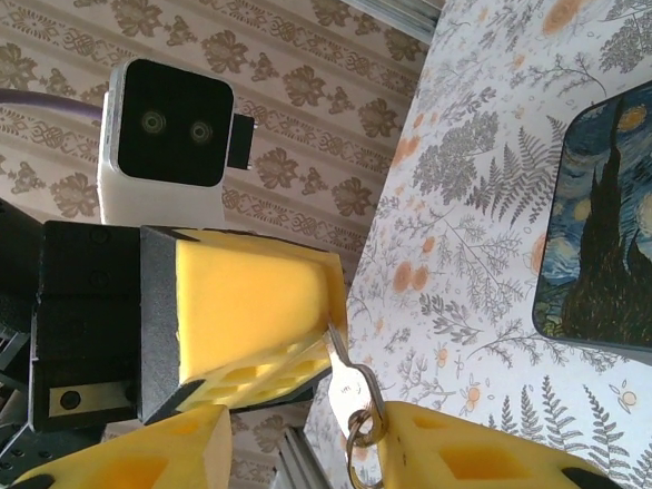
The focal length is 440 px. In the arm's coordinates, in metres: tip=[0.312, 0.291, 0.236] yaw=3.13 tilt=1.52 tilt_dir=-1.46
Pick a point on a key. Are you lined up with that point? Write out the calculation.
Key: at (349, 381)
Spot straight below the gripper: right of the image
Offset right in the image ~ 0.013 m (as if seen from straight overhead; perspective puts the point's pixel left of the landing spot)
Offset up in the image ~ 0.002 m
Image right, in the arm's axes = (cos(yaw), sin(yaw)) = (cos(3.13), sin(3.13)) = (-1.000, 0.012)
Image up, in the arm's axes = (-sin(yaw), cos(yaw)) = (-0.012, -1.000)
Move = offset right * image right + offset up * image up = 0.013 * (-1.000, 0.012) + 0.002 * (-0.012, -1.000) = (-0.013, -0.002) m
Goal = tip + move = (0.312, 0.291) + (-0.013, -0.002) = (0.299, 0.289) m
Distance to move = sqrt((-0.013)**2 + (-0.002)**2) = 0.013 m
Lined up (within 0.02 m)? 0.013 < 0.02, so yes
